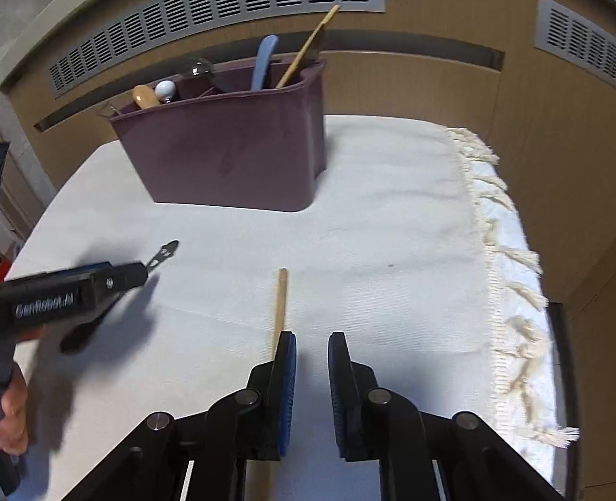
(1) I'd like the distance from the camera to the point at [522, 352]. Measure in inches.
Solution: 5.0 inches.
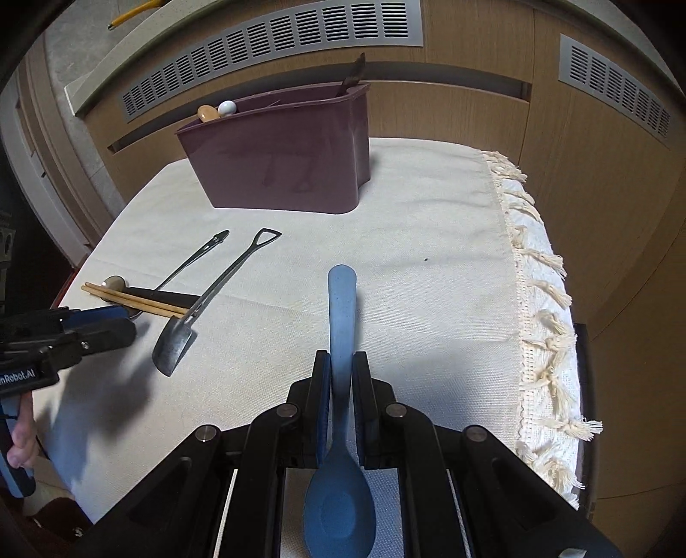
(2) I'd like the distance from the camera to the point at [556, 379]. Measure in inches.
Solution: 4.3 inches.
